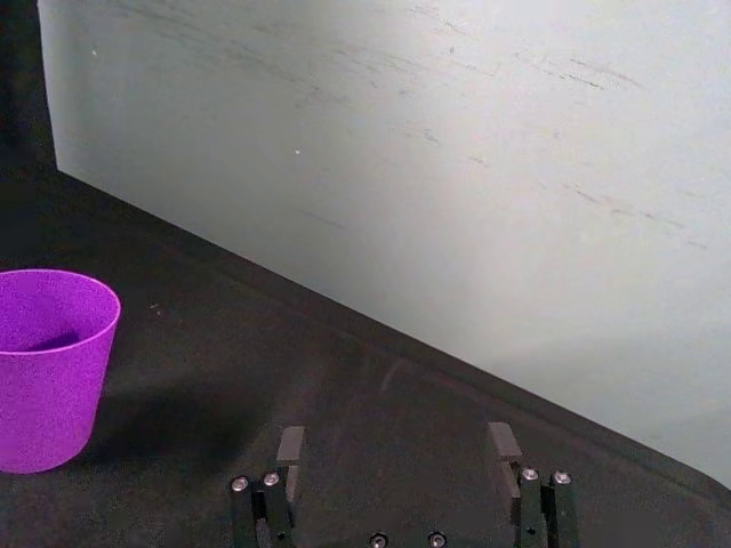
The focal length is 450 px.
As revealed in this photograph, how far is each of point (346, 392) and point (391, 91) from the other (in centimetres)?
46.4

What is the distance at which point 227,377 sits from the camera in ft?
1.047

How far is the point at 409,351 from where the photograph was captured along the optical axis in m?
0.403

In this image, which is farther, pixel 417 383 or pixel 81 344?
pixel 417 383

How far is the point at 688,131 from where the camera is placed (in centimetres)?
54.5

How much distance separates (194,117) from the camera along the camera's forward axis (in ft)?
2.479

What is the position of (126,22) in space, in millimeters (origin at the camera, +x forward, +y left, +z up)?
(735, 394, 417)

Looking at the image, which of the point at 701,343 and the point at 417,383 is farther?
the point at 701,343

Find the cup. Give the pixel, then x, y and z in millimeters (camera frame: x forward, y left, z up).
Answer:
[45,378], at (180, 129, -42)

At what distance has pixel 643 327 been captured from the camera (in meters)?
0.644

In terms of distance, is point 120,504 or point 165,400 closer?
point 120,504

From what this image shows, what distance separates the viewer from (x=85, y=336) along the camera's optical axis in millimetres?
232

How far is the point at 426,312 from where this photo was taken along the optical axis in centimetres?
75.0

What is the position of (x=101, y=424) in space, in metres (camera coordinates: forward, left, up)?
(0.262, 0.155, -0.088)

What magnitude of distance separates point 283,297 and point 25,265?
204 millimetres

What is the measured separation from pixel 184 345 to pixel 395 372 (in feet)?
0.548

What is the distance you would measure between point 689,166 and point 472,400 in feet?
1.438

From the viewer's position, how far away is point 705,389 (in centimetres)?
64.7
